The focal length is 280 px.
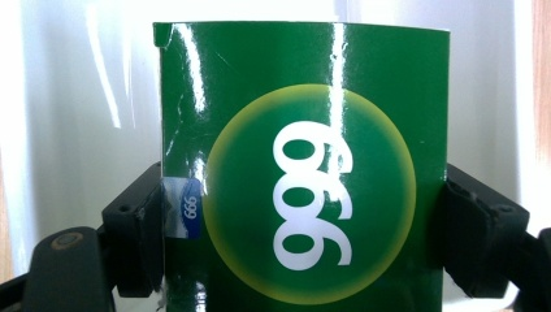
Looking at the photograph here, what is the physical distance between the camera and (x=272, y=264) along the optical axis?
0.076 meters

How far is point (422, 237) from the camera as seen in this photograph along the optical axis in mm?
79

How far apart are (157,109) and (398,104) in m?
0.179

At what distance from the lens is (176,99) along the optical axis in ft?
0.236

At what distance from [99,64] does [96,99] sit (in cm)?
2.5

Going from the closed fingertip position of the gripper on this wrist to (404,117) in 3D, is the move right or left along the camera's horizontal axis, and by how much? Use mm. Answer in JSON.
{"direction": "right", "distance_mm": 26}

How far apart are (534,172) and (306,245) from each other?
11.90 inches

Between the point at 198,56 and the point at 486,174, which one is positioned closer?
the point at 198,56

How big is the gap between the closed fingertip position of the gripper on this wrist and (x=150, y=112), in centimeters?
14.2

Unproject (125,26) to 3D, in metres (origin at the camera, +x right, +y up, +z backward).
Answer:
(-0.107, 0.093, -0.201)

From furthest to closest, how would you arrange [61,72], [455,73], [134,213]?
[455,73], [61,72], [134,213]

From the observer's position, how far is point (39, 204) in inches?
7.69

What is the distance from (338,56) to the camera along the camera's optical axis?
71mm

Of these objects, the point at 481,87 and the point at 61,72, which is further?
the point at 481,87

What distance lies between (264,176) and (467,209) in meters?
0.053

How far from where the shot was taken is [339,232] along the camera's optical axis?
7.6 centimetres

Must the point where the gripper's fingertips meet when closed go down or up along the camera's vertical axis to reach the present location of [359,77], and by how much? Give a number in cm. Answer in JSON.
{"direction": "up", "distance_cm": 2.6}

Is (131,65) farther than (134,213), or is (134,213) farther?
(131,65)

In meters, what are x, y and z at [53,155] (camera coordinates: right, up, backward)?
(-0.155, 0.000, -0.196)

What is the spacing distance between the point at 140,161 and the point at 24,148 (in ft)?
0.250

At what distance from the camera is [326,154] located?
73 millimetres

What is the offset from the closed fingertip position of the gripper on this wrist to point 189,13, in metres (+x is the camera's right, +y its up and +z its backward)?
(-0.072, 0.111, -0.095)

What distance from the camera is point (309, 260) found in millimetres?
76

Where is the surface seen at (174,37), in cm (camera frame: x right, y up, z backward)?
(-2.5, 3.0, -7.0)

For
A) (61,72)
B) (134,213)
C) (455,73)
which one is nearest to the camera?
(134,213)

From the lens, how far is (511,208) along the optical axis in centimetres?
6.4

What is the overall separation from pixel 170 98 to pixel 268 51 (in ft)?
0.090
